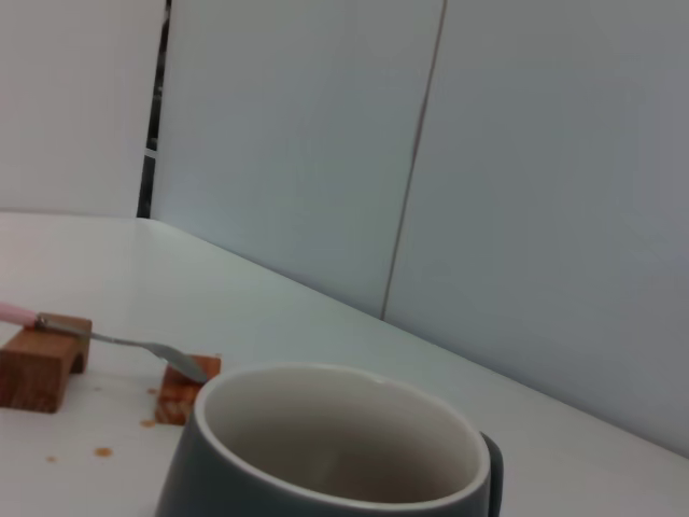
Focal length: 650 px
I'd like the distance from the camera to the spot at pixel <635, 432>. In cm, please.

46.8cm.

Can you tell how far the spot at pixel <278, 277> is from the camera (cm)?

69.0cm.

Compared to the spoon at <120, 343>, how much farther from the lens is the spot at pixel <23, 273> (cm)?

17.4cm.

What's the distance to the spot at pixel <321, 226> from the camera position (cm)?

66.1cm.

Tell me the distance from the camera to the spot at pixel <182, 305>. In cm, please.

53.5cm.

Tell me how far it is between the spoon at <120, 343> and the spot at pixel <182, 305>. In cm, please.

17.6cm.

